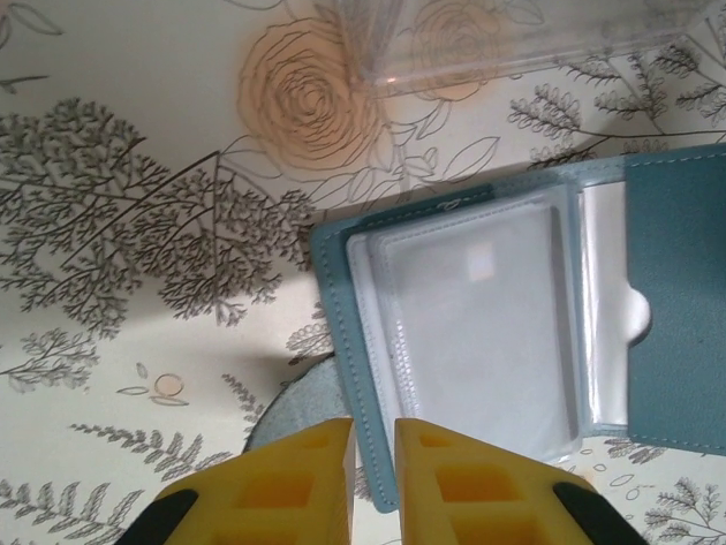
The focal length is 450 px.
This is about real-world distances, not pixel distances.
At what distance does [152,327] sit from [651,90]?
0.17m

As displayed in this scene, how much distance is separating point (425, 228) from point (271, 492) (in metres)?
0.08

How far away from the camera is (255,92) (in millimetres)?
116

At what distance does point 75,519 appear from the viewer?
13.4 centimetres

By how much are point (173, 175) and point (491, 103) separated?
0.300 ft

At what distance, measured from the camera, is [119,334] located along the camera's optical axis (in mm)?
123

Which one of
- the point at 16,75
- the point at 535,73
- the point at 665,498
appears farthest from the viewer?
the point at 665,498

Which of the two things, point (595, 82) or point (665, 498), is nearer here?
point (595, 82)

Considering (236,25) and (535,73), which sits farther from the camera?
(535,73)

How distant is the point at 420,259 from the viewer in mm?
127

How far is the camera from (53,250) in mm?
114

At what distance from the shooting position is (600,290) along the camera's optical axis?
0.467ft

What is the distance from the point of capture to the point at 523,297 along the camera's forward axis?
137mm

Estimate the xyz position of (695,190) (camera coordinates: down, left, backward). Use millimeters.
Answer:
(-23, -93, -123)

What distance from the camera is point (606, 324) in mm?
146

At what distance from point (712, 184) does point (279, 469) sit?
13.2cm

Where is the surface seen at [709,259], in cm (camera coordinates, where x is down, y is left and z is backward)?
(-0.4, -10.0, -12.7)

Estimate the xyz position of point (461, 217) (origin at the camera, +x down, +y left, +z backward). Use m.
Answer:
(-0.015, -0.028, -0.125)

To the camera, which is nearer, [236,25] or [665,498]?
[236,25]

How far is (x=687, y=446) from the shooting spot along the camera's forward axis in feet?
0.50

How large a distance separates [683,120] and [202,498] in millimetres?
176

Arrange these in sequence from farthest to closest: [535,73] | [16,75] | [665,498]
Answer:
[665,498], [535,73], [16,75]

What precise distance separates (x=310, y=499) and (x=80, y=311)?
3.58 inches
